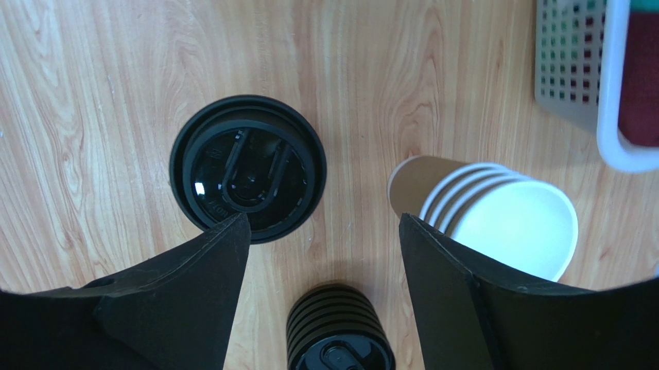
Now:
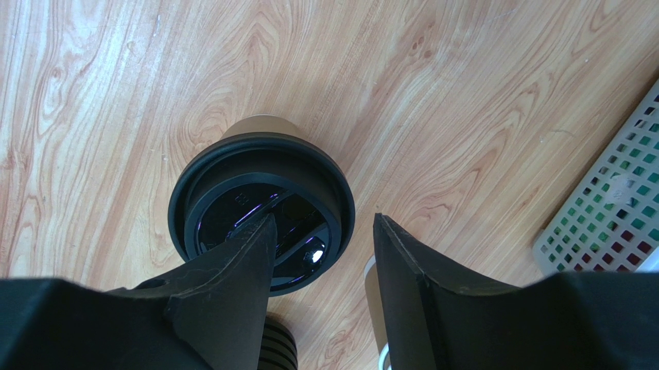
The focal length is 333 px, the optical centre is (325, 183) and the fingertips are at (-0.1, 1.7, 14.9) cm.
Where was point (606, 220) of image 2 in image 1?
[568, 26]
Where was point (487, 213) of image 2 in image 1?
[469, 91]
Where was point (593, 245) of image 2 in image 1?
[572, 54]
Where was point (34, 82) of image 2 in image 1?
[56, 172]
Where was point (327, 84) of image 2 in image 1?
[256, 56]
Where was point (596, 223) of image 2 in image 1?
[564, 35]
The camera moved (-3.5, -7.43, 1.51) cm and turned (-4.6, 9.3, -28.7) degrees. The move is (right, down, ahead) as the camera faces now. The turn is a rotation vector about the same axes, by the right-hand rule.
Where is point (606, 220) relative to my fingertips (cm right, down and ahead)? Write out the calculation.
Match in image 1: (568, 26)
Lens distortion: small
With the camera's turn undone = (568, 26) rotated by (4.6, -9.3, 28.7) degrees = (545, 127)
Shift in y = 127 - 220 = -93 px
Pixels from centre = 127 - 183 = -56 px
Depth = (focal length * move down - pixels from centre * move ahead) / shift = (333 * (-7.43) - (-56) * 1.51) / (-93) = (-2474.19 - (-84.56)) / (-93) = -2389.63 / (-93) = 25.7 cm
Right of the camera ≈ 22.0 cm
Down from the camera ≈ 2.9 cm
Offset = (right, down, depth) - fingertips = (22.0, 2.9, 25.7) - (-0.1, 1.7, 14.9) = (22.1, 1.2, 10.8) cm
Is that point where the fingertips would close? no
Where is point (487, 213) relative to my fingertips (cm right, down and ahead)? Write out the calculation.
Match in image 1: (469, 91)
Lens distortion: small
With the camera's turn undone = (469, 91) rotated by (4.6, -9.3, 28.7) degrees = (443, 134)
Shift in y = 134 - 213 = -79 px
Pixels from centre = 134 - 183 = -49 px
Depth = (focal length * move down - pixels from centre * move ahead) / shift = (333 * (-7.43) - (-49) * 1.51) / (-79) = (-2474.19 - (-73.99)) / (-79) = -2400.2 / (-79) = 30.4 cm
Right of the camera = (x - centre x) * depth / focal length = (487 - 325) * 30.4 / 333 = 14.8 cm
Down from the camera = (y - centre y) * depth / focal length = (213 - 183) * 30.4 / 333 = 2.7 cm
Offset = (right, down, depth) - fingertips = (14.8, 2.7, 30.4) - (-0.1, 1.7, 14.9) = (14.9, 1.0, 15.5) cm
Is that point where the fingertips would close? no
